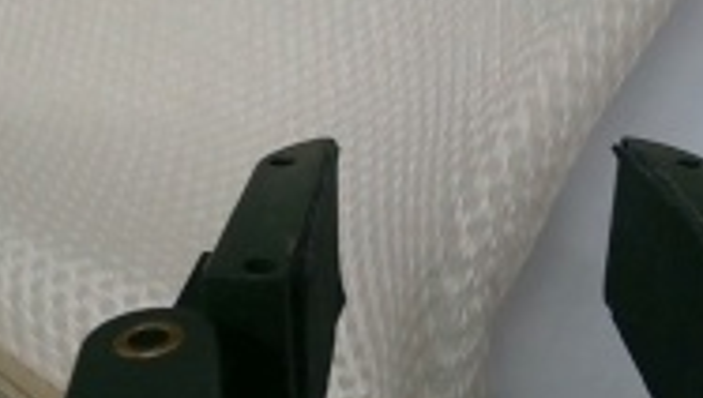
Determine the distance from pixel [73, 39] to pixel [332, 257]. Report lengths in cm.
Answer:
About 12.6 cm.
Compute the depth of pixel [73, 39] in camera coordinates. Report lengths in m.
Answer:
About 0.193 m.
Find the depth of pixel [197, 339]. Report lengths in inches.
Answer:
About 2.8 in.
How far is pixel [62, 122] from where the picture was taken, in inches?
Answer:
About 7.1 in.
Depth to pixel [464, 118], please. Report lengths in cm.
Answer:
About 16.0 cm.
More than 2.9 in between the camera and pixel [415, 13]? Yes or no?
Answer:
Yes.
